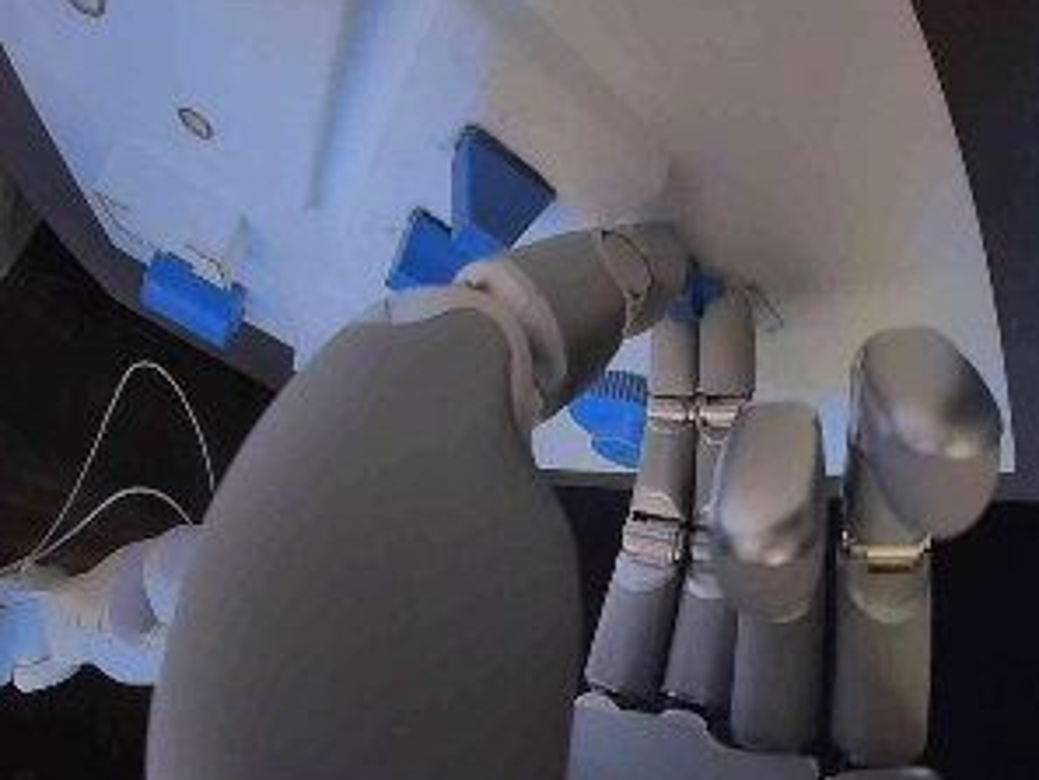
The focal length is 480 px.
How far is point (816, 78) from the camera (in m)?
0.07
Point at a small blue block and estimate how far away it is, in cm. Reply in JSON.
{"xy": [491, 194], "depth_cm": 9.1}
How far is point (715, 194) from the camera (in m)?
0.10
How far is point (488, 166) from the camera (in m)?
0.09
